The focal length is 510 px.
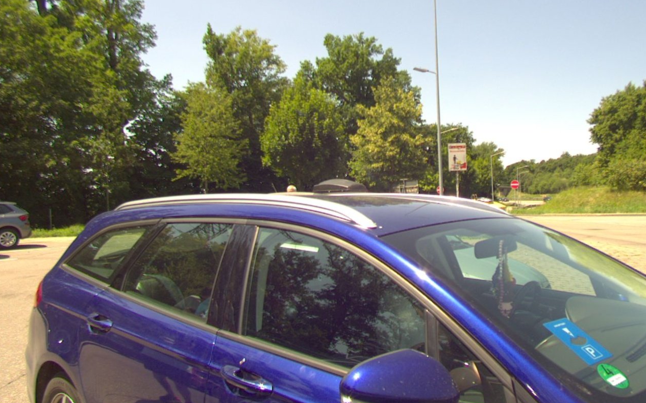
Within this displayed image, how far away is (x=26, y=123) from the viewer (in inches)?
1134

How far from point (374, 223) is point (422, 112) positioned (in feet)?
72.0

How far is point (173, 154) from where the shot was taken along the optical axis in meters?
39.0

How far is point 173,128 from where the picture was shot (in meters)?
41.1

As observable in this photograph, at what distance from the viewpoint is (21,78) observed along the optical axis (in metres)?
26.6

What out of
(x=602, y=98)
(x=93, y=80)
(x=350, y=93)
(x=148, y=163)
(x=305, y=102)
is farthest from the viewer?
(x=350, y=93)

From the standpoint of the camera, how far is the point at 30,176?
27.9 metres

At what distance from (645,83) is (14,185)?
5191 centimetres

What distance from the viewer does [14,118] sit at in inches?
1120

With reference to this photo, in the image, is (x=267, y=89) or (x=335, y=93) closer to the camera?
(x=267, y=89)

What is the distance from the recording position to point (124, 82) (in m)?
36.6

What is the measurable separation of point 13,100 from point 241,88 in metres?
23.2

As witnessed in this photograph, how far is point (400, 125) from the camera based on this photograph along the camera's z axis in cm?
2382

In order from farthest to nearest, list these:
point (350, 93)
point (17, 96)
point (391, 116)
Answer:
point (350, 93)
point (17, 96)
point (391, 116)

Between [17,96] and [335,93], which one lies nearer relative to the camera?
[17,96]

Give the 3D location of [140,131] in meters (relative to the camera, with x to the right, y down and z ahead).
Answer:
(-13.46, -5.05, 38.99)

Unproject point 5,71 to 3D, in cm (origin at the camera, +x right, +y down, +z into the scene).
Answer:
(-1857, -746, 3135)

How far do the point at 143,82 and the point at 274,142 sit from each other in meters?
11.1

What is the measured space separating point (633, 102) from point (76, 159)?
44.3 meters

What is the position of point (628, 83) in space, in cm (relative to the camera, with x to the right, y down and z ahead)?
(2881, -1080, 4564)

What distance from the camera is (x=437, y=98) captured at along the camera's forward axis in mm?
26694

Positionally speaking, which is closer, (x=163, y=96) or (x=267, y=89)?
(x=163, y=96)

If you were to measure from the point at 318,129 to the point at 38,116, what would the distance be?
53.8 ft
